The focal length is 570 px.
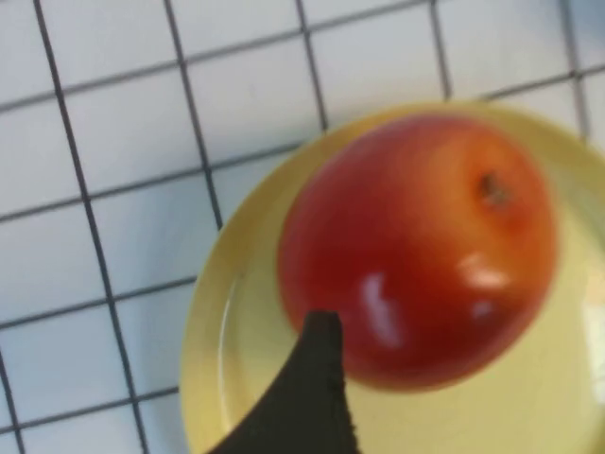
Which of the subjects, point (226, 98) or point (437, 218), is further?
point (226, 98)

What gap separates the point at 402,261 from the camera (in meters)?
0.148

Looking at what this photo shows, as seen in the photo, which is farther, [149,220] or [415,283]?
[149,220]

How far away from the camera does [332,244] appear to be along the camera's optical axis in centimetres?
15.9

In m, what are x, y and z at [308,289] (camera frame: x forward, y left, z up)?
(0.164, -0.003, -0.016)

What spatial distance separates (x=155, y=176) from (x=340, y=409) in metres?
0.168

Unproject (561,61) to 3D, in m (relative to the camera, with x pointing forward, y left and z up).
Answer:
(0.219, -0.100, 0.066)

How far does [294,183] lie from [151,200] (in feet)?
0.191

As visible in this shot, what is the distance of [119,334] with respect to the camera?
0.751ft

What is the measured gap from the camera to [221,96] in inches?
8.82

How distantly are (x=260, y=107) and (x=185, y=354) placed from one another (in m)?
0.098

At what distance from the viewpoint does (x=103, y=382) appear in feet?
0.755

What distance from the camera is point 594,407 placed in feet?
0.727

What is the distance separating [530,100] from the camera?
22.0 cm

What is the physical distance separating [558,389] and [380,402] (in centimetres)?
6.8

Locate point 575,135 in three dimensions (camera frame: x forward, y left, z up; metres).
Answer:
(0.203, -0.097, 0.035)

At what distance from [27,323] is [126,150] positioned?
79 millimetres

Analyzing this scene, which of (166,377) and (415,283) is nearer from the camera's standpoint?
(415,283)

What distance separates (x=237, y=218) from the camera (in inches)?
8.41

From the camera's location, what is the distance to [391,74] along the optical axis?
0.222 metres
